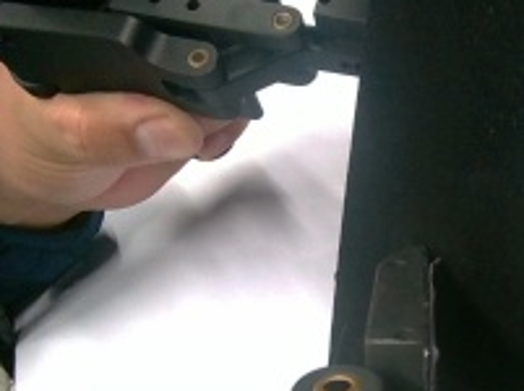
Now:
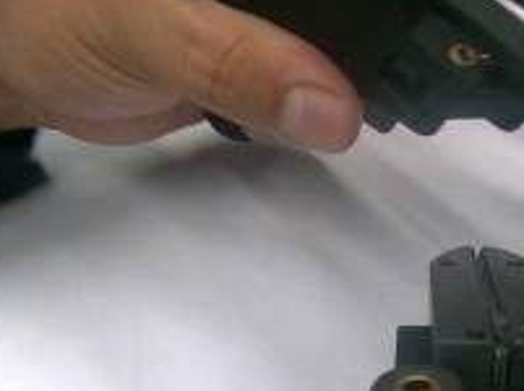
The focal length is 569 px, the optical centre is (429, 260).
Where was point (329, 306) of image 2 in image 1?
[290, 290]
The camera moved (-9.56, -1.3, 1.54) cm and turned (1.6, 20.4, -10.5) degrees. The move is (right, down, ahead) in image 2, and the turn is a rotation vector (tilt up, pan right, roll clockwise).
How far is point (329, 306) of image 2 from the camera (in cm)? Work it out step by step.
Same point in image 1: (290, 290)
Lens distortion: small
With the camera's turn undone = (290, 290) rotated by (-1.6, -20.4, 10.5) degrees = (39, 261)
Parallax in x = 39 - 329 = -290 px
Pixels from centre = 39 - 429 = -390 px
Depth = (focal length · move right - pixels from centre · move ahead) / parallax = (569 · (-9.56) - (-390) · 1.54) / (-290) = (-5439.64 - (-600.6)) / (-290) = -4839.04 / (-290) = 16.7 cm
